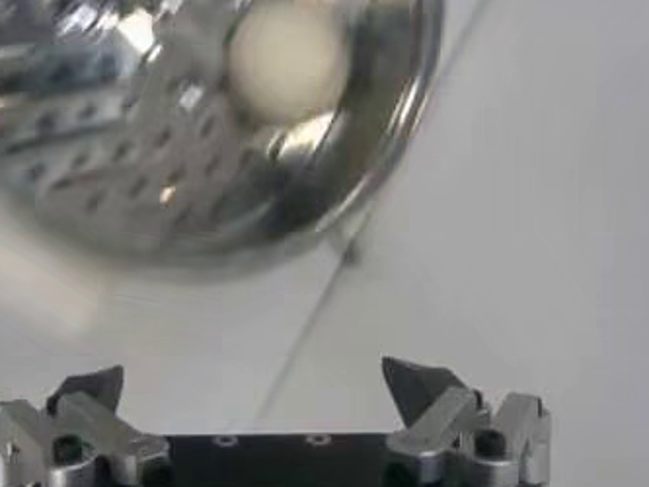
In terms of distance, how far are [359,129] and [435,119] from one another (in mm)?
325

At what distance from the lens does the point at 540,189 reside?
79.3 centimetres

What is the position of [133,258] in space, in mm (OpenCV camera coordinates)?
(-87, 7, 283)

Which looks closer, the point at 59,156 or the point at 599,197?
the point at 59,156

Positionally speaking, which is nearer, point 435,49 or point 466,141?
point 435,49

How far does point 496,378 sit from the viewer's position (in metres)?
0.773

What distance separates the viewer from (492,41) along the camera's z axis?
2.312 feet

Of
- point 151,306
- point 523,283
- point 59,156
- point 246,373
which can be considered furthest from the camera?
point 523,283

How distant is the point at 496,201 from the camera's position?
74.7 centimetres

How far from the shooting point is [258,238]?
34.0cm

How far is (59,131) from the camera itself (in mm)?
314

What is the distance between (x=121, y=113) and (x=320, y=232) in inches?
4.90

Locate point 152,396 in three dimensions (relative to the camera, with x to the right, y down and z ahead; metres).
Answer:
(-0.142, 0.126, 0.519)

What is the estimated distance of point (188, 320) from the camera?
20.95 inches

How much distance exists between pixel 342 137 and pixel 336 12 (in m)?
0.076

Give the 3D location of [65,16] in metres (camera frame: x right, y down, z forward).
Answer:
(-0.132, -0.116, 0.310)

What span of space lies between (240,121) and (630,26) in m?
0.630

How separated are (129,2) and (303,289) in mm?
331

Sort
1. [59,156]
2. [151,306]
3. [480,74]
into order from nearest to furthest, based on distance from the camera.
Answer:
[59,156], [151,306], [480,74]

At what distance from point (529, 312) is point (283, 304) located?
1.135 ft

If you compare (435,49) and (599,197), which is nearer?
(435,49)

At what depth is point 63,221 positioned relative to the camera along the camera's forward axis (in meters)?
0.265

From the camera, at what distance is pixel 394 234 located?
661 mm
